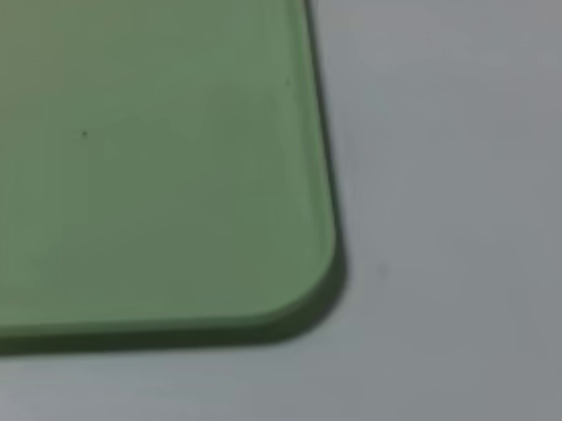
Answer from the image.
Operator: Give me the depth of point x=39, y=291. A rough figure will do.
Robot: 16in
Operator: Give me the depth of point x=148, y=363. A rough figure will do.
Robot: 15in
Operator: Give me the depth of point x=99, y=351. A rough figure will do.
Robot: 15in
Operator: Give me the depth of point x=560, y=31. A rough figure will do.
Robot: 19in
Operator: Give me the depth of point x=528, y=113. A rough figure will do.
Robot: 18in
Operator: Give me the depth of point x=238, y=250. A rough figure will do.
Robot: 16in
